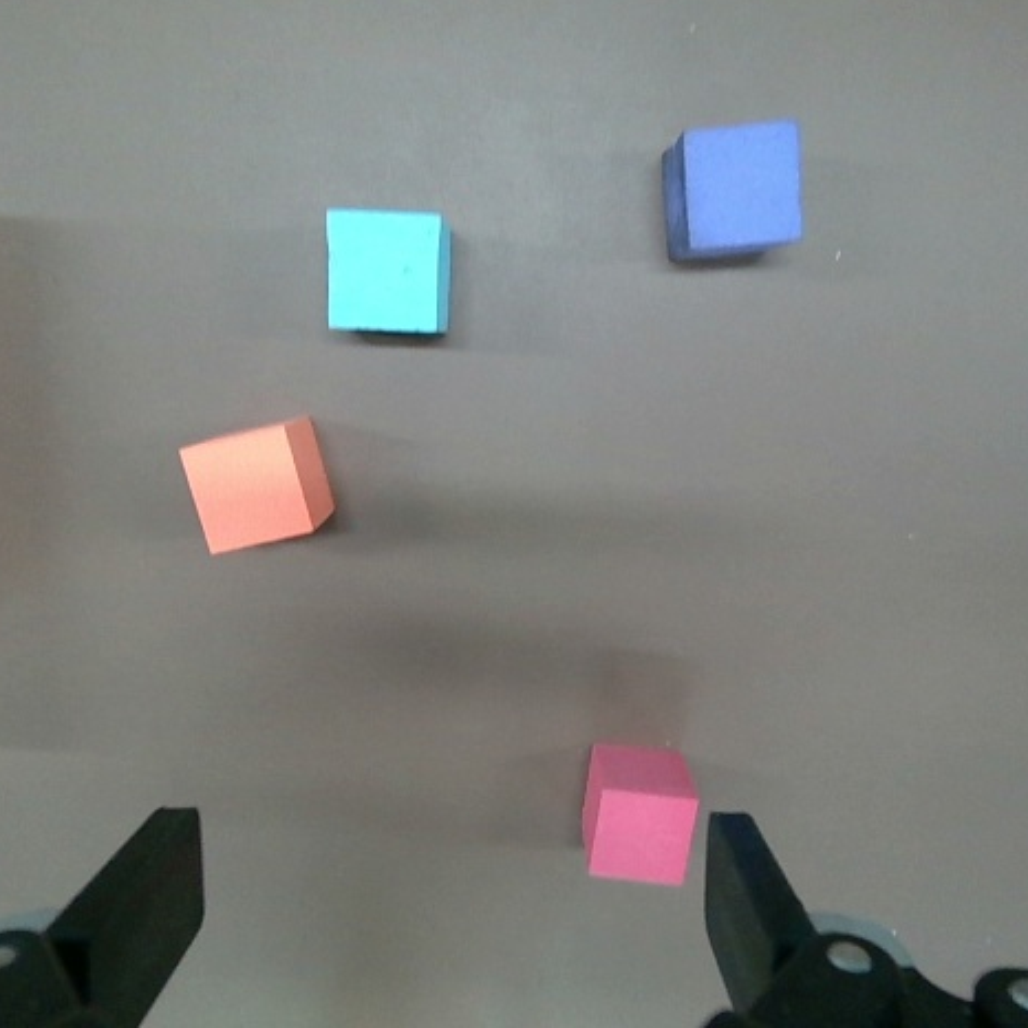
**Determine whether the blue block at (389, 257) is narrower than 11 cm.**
Yes

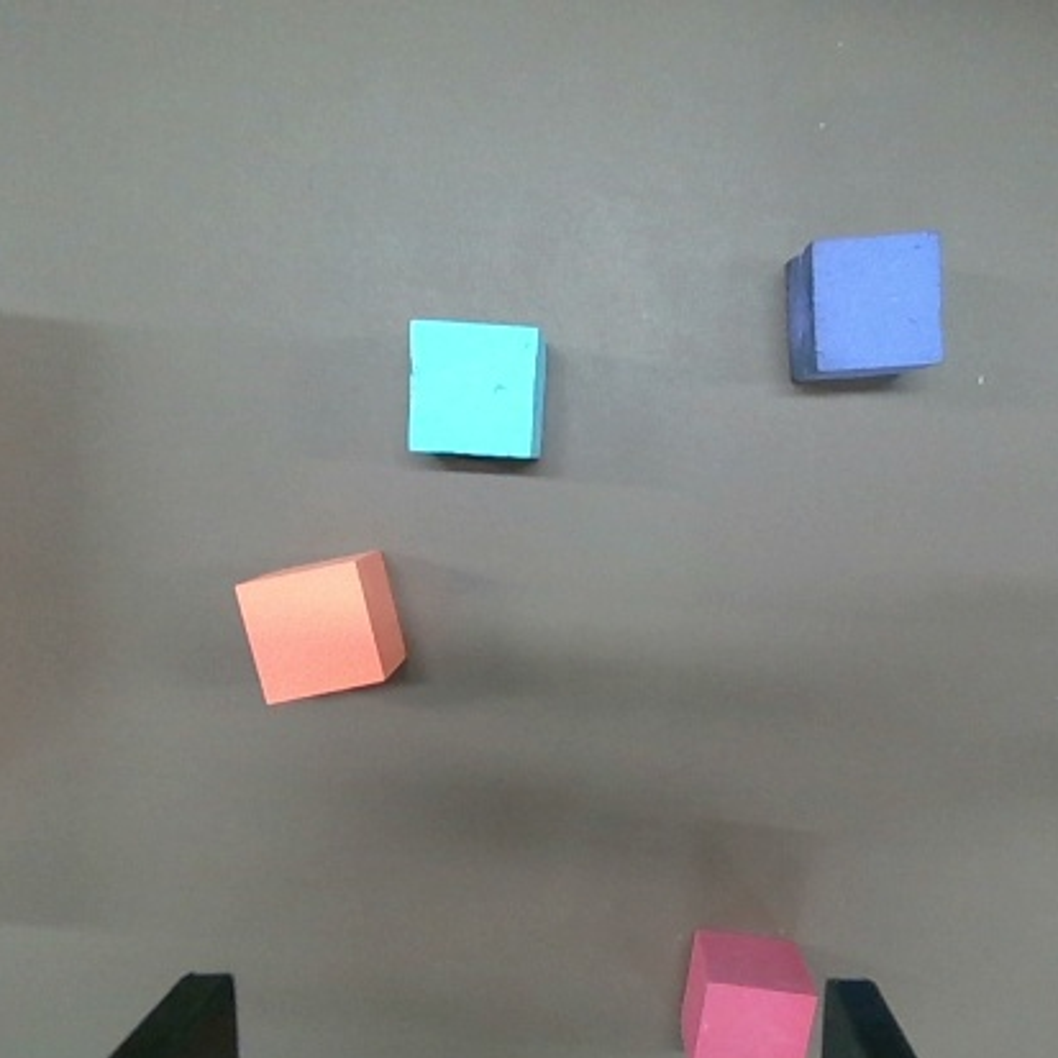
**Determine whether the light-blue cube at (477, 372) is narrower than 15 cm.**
Yes

